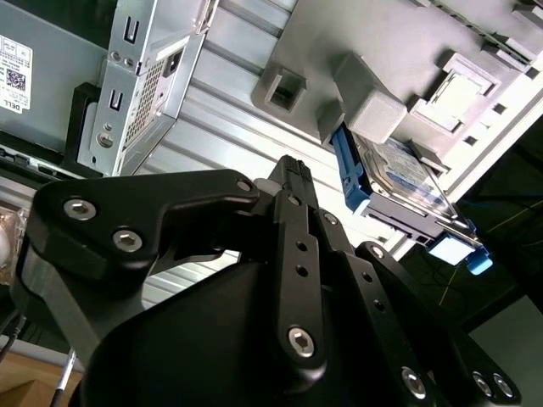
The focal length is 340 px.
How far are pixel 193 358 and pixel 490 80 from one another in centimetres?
36.0

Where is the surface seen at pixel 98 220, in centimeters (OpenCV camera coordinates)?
(-3.7, 0.4, 7.3)

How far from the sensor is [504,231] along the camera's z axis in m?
1.395

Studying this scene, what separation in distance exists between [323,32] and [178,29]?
0.148 metres

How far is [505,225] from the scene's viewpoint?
137.9cm

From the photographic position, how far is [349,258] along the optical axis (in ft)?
0.332

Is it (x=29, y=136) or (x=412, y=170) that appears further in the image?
(x=412, y=170)

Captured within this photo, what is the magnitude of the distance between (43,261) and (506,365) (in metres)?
2.003

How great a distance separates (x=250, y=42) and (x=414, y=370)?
0.314 metres

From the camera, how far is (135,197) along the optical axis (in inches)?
3.32

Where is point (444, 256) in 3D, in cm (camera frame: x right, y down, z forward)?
(12.9, 4.0, 24.8)

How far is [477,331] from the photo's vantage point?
67.17 inches

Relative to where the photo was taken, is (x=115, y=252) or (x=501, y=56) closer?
(x=115, y=252)

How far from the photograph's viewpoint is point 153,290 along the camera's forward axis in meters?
0.520

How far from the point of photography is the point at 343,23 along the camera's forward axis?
0.985 feet

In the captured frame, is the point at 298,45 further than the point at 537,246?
No

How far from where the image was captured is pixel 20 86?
192 millimetres

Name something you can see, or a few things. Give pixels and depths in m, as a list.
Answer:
- grey block [370, 106]: 0.201 m
- disk [399, 169]: 0.279 m
